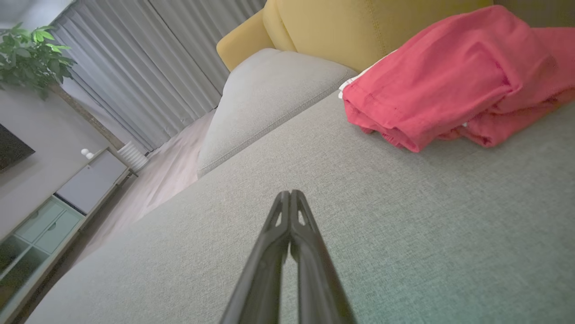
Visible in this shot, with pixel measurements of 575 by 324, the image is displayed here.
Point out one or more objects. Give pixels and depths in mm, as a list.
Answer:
- yellow backrest (359, 27): 514 mm

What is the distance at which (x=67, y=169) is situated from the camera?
2394 millimetres

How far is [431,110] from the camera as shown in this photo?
0.17 m

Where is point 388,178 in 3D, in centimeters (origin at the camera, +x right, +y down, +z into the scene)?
(8.8, -0.1, 19.3)

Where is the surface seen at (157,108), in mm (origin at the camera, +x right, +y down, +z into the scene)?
(-2078, -1143, 3481)

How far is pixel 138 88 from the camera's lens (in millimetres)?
3294

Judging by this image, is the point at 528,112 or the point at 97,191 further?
the point at 97,191

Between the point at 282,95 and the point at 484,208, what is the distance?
578 mm

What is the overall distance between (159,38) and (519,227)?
400.4cm

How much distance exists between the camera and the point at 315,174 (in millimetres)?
245

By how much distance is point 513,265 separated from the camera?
0.12 metres

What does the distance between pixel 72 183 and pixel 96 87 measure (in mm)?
1942

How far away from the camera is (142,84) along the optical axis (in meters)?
3.27

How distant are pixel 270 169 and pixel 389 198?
0.17m

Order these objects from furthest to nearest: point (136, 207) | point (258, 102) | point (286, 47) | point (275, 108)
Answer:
point (136, 207) > point (286, 47) > point (258, 102) > point (275, 108)

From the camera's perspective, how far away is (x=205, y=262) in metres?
0.24

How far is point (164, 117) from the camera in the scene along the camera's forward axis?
11.739ft

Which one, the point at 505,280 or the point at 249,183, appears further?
the point at 249,183
